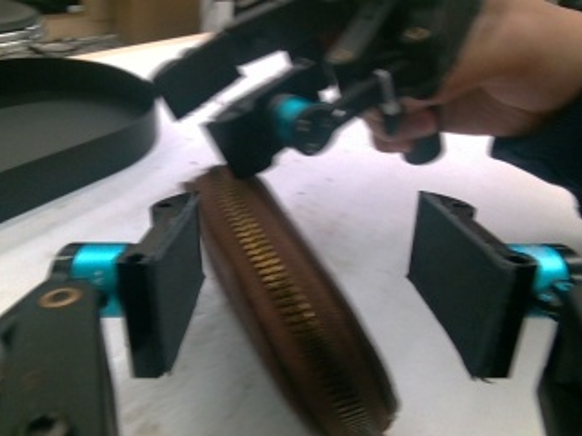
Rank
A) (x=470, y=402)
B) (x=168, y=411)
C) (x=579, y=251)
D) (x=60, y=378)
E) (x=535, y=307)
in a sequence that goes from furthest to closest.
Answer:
(x=579, y=251)
(x=470, y=402)
(x=168, y=411)
(x=535, y=307)
(x=60, y=378)

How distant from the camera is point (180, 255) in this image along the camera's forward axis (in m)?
0.086

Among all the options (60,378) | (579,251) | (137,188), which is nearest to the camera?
(60,378)

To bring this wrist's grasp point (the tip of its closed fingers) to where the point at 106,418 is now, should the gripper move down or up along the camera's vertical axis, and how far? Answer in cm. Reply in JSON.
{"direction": "down", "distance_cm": 1.7}

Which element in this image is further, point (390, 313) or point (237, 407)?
point (390, 313)

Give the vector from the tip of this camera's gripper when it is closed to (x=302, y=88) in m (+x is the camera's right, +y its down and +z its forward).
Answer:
(0.000, -0.051, 0.019)

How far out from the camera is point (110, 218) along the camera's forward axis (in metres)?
0.225

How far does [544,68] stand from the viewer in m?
0.172

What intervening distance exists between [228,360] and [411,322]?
9.6 centimetres

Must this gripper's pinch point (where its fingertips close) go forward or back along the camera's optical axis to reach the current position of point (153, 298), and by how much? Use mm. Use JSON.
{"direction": "back", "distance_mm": 41}

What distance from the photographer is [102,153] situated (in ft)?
0.800

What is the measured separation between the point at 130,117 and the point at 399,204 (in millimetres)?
227

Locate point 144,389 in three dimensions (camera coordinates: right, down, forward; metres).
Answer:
(-0.058, 0.068, 0.152)

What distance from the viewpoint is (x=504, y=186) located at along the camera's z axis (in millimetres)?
341

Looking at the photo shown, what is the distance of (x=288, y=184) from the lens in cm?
28.6

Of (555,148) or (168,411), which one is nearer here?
(168,411)

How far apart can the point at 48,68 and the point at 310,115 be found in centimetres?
30.8

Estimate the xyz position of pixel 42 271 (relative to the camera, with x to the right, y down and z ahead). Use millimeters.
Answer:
(-122, 26, 188)

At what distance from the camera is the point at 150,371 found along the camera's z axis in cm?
7.8

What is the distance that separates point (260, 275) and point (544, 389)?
0.240ft

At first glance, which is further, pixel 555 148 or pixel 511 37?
pixel 555 148

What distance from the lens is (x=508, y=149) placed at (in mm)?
222

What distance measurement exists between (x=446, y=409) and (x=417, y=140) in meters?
0.127

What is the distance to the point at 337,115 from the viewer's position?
0.124 m

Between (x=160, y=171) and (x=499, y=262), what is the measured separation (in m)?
0.238

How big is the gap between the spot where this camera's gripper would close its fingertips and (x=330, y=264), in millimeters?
116

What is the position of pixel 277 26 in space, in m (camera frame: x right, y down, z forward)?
(-0.006, -0.088, 0.179)
